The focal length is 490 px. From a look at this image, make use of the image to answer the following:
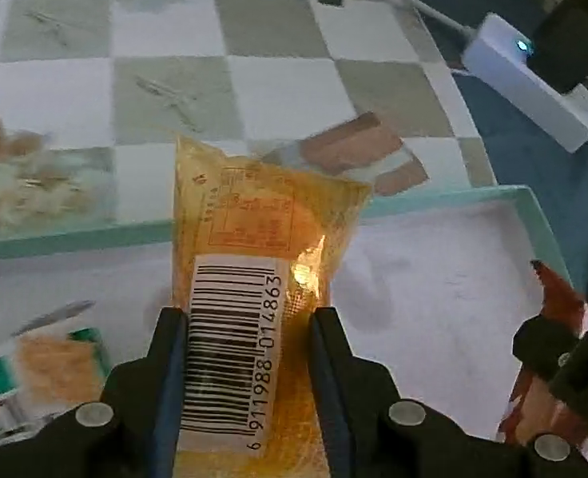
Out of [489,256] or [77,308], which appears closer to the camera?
[77,308]

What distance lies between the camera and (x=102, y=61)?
0.24 metres

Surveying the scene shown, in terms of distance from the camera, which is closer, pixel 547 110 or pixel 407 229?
pixel 407 229

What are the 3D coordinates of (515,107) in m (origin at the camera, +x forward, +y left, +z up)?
(0.326, -0.165, 0.092)

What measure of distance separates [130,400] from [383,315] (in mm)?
158

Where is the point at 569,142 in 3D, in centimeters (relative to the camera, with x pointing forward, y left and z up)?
(32.1, -20.8, 6.7)

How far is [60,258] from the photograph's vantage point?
0.18m

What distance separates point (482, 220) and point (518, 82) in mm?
125

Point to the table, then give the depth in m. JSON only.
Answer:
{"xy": [165, 30], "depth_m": 0.260}

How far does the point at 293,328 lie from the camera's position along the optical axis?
0.12 meters

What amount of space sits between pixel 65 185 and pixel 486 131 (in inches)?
10.08

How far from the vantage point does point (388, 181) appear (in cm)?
25.7

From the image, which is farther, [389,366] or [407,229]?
[407,229]

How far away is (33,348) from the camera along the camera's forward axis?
150mm

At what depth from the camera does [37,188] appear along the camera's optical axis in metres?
0.20

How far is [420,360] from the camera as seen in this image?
22.0 cm

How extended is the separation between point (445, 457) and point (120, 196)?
183 millimetres

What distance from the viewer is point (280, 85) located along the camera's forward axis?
0.27m
